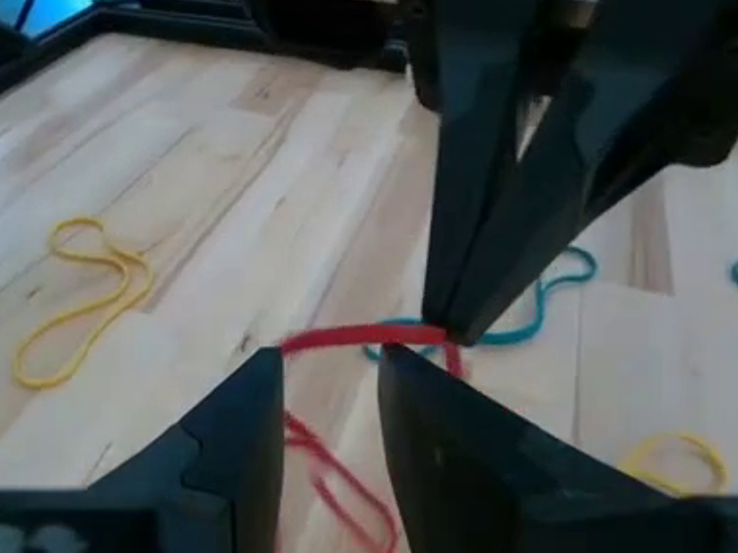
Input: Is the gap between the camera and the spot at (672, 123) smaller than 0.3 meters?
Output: Yes.
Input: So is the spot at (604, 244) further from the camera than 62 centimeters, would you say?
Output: No.
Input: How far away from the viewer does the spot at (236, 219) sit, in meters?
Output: 0.367 meters.
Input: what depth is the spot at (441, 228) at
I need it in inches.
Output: 4.7 inches.
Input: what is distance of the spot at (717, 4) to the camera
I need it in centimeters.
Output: 11.1 centimeters.
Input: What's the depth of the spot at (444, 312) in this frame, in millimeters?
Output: 116 millimeters.
